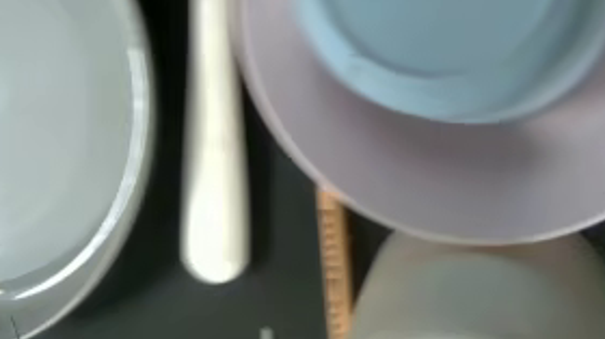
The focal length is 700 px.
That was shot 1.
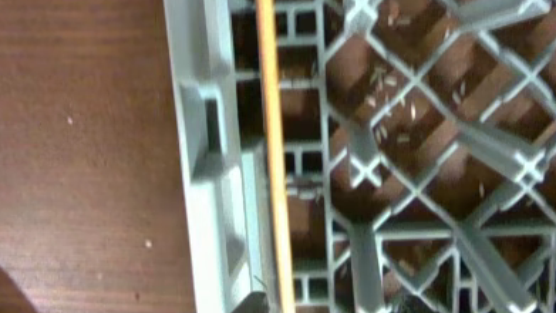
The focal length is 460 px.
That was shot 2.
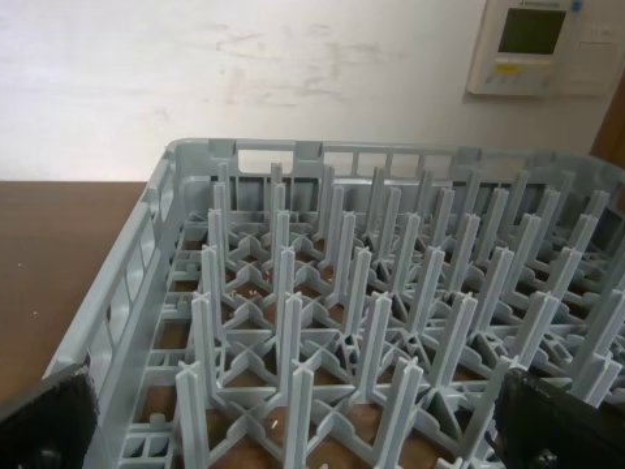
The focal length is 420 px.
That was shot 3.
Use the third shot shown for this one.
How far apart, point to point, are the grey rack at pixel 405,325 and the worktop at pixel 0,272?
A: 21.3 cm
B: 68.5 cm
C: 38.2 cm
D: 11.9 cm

C

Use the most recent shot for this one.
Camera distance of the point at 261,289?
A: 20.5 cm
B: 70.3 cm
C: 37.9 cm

C

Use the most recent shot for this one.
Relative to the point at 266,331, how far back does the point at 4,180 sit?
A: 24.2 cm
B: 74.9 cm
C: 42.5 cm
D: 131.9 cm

A

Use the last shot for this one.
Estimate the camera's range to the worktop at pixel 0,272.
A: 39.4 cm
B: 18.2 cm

A

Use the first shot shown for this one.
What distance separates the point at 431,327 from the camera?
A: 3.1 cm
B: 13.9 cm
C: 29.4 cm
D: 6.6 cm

B

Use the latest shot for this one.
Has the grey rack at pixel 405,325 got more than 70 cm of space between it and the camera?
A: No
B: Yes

A

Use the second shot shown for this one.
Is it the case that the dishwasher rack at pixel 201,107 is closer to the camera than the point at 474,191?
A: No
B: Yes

B

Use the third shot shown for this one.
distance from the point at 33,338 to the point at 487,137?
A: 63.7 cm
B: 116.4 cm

A

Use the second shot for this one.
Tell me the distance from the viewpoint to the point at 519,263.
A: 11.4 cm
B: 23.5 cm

B

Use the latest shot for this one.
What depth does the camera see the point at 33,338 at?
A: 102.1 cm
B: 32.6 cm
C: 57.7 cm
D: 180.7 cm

B

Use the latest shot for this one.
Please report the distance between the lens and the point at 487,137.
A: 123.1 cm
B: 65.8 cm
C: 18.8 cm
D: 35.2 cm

B

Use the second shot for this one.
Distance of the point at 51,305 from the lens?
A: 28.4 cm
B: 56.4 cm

A

